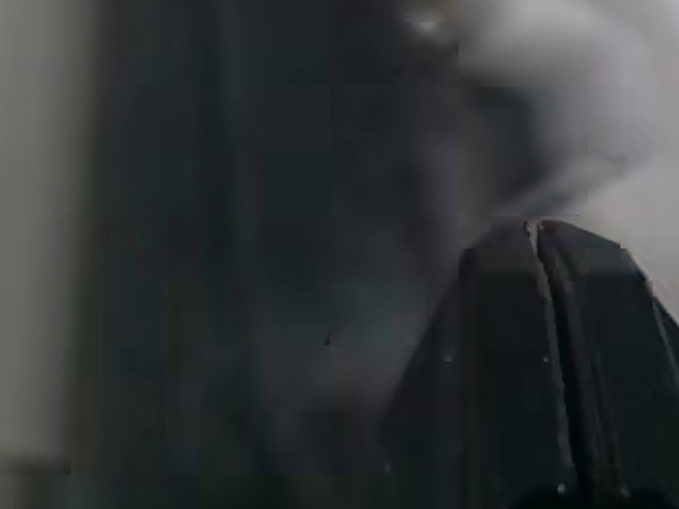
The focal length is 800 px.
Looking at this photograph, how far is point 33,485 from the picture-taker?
0.399ft

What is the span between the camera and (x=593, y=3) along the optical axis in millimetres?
293

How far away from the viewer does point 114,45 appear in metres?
0.168

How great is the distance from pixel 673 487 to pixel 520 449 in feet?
0.037

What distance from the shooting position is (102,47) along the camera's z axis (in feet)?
0.548

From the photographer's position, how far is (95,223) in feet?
0.477

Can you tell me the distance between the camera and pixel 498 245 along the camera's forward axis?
0.269 ft

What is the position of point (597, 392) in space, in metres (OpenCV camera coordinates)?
(0.021, 0.011, 0.063)

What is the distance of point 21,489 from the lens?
4.78 inches

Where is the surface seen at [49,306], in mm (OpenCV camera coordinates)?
(-45, 8, 134)

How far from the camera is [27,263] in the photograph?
13.7 centimetres

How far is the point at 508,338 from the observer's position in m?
0.068

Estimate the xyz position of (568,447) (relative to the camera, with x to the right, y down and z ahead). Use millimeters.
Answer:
(17, 15, 60)
